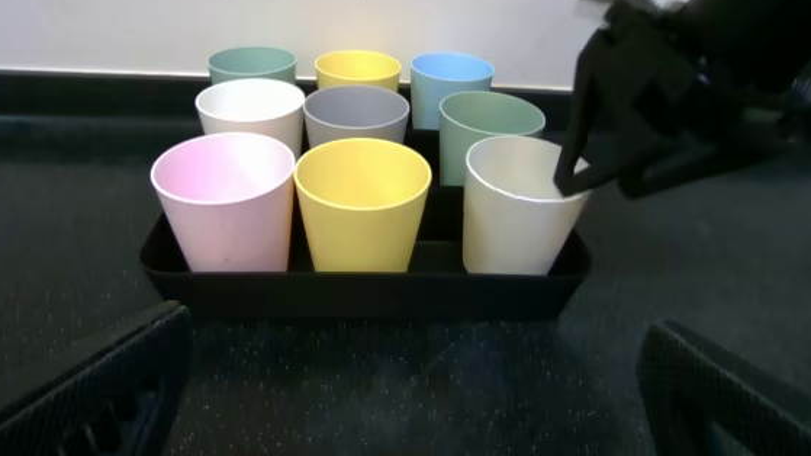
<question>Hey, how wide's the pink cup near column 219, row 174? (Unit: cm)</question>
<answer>About 6 centimetres.</answer>
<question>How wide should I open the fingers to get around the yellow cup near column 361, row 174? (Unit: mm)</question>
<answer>About 64 millimetres.</answer>
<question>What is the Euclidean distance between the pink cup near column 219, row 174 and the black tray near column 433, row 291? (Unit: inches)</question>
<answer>About 6 inches.</answer>
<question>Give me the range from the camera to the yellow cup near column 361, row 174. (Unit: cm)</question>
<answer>About 29 centimetres.</answer>
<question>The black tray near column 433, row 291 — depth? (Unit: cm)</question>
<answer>About 27 centimetres.</answer>
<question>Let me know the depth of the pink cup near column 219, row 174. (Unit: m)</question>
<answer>About 0.28 metres.</answer>
